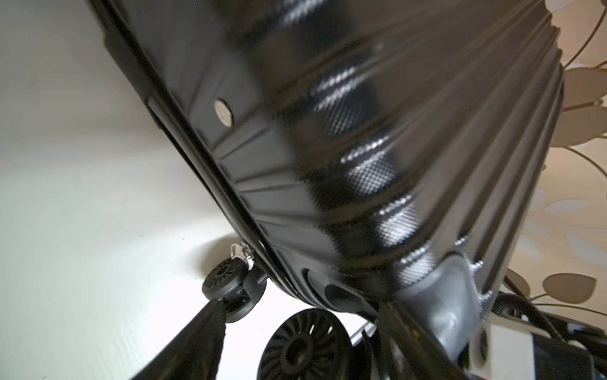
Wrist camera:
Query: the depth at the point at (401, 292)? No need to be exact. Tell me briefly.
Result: That's 8cm.
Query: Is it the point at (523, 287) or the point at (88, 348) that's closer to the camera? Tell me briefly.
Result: The closer one is the point at (88, 348).
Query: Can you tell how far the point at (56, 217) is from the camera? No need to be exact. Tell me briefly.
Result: About 18cm from the camera.
